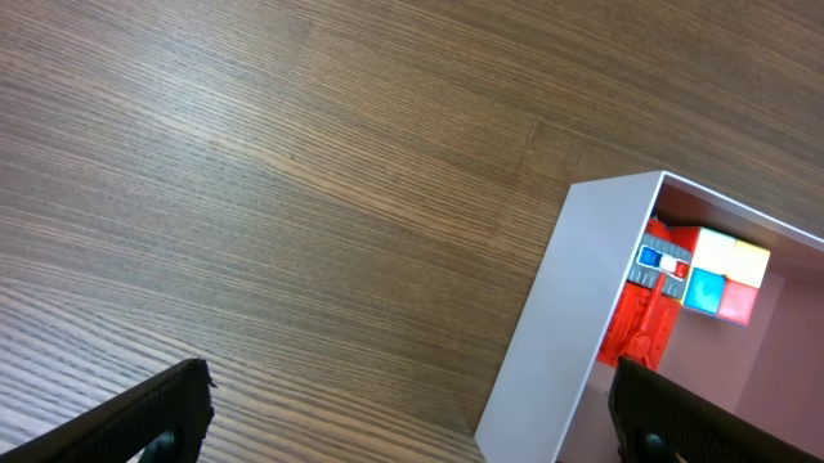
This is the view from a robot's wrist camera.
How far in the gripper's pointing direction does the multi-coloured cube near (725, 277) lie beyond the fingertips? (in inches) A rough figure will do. In the gripper's forward direction, the gap from the tips to the multi-coloured cube near (725, 277) measures 6 in.
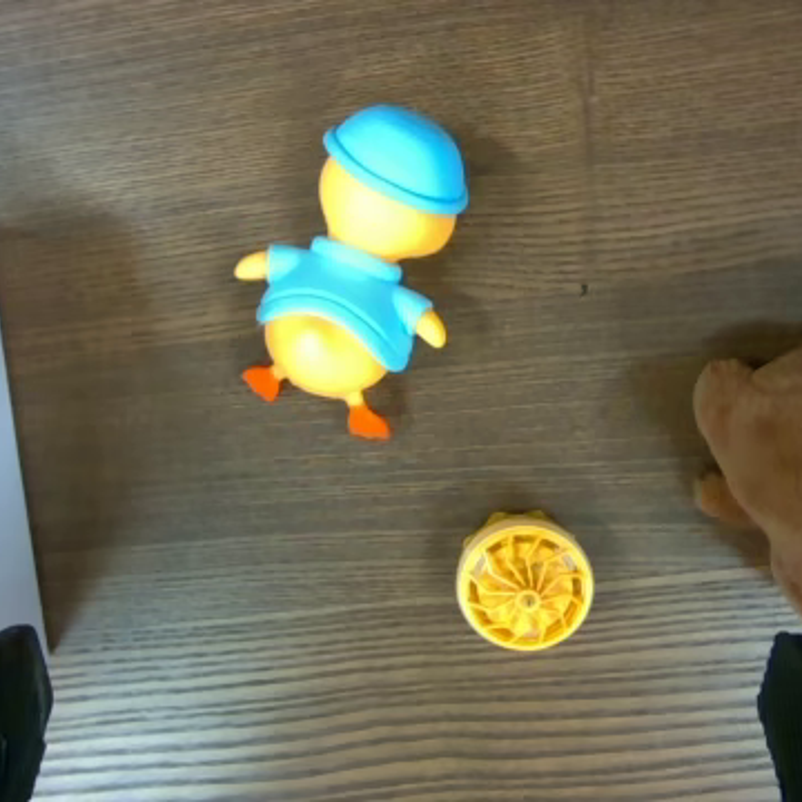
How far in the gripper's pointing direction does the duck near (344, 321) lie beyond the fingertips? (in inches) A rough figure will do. In the gripper's forward direction, the gap from the tips to the duck near (344, 321) measures 6 in.
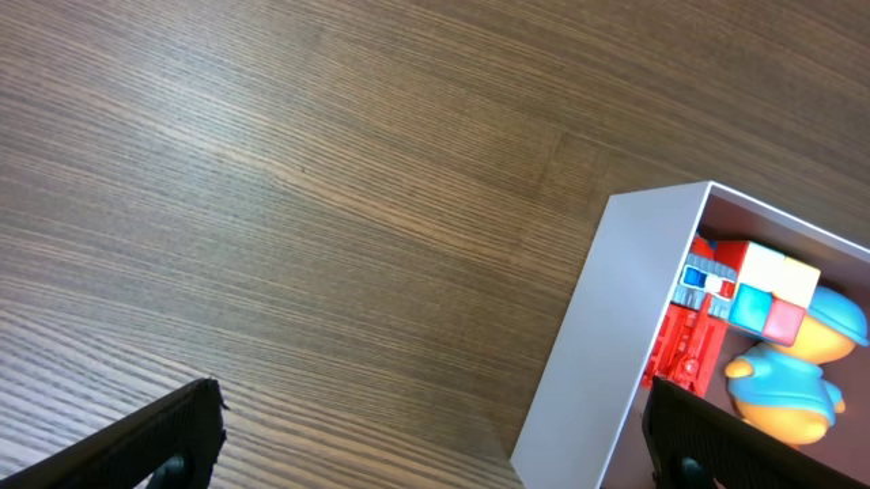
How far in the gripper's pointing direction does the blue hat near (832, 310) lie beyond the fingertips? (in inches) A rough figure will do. In the gripper's forward direction, the gap from the tips to the blue hat near (832, 310) measures 6 in.
